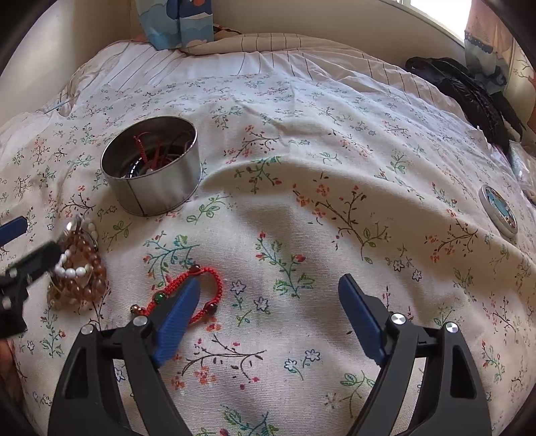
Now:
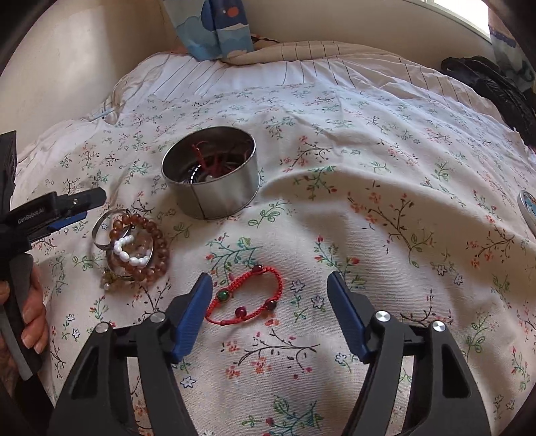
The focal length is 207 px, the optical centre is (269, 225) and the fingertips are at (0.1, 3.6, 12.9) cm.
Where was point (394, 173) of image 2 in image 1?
[346, 164]
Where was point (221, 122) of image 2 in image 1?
[168, 112]
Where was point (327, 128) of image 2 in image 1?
[276, 118]
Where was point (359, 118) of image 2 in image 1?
[311, 108]
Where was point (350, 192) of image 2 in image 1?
[296, 184]
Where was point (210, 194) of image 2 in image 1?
[147, 188]
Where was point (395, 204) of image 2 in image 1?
[345, 197]
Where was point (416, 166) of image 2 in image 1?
[371, 158]
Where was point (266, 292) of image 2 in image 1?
[205, 294]
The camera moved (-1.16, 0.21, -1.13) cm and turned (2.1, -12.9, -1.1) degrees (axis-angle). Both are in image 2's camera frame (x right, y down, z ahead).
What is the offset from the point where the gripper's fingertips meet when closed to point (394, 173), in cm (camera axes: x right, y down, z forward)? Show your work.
In image 1: (346, 164)
Lens distortion: too large to triangulate
Estimated depth ~ 16.8 cm
Right of the camera ~ 12.1 cm
Down from the camera ~ -5.0 cm
From the fingertips = (right, down, depth) - fingertips = (12.1, -5.0, 16.8) - (0.1, 3.6, 12.9) = (12.0, -8.6, 3.9) cm
Between the fingers? no
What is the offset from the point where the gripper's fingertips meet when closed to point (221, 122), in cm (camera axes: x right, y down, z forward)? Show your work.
In image 1: (168, 112)
Lens distortion: too large to triangulate
Estimated depth ~ 29.1 cm
Right of the camera ~ -7.5 cm
Down from the camera ~ -16.2 cm
From the fingertips = (right, down, depth) - fingertips = (-7.5, -16.2, 29.1) - (0.1, 3.6, 12.9) = (-7.6, -19.8, 16.2) cm
Between the fingers? no
